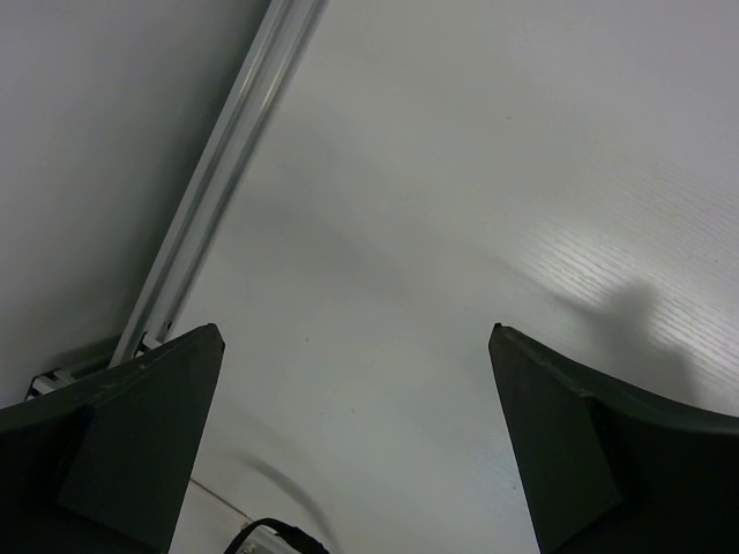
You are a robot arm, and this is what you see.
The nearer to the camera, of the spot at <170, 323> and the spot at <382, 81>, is the spot at <382, 81>.
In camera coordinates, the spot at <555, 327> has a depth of 13 inches.
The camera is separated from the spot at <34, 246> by 14 inches.
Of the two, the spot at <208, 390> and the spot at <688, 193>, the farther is the spot at <688, 193>.
